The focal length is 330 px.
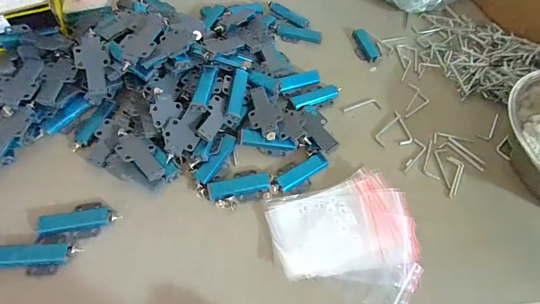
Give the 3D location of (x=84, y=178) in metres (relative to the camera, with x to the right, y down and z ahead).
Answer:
(-0.230, 0.032, 0.411)

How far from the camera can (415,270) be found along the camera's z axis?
0.367 meters

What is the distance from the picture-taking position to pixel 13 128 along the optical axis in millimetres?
415

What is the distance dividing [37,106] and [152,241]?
0.781 feet

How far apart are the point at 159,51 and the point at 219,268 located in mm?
288

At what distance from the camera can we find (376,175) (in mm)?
427

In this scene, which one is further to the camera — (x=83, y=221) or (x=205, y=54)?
(x=205, y=54)

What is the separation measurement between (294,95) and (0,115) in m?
0.387

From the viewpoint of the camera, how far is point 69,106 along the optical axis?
0.462m

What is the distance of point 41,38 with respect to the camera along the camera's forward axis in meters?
0.494

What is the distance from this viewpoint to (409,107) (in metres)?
0.512

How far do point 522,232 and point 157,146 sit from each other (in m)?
0.539

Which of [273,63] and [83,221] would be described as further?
[273,63]

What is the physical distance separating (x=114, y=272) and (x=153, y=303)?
0.184ft

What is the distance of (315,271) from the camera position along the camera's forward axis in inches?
14.26

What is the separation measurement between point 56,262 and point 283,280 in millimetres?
248

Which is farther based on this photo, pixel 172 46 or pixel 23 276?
pixel 172 46

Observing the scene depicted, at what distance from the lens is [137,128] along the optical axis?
44.5 centimetres

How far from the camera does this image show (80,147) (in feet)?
1.421

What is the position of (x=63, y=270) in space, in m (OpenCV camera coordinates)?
(-0.224, 0.128, 0.360)

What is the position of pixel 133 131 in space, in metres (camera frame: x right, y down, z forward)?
(-0.182, -0.027, 0.444)
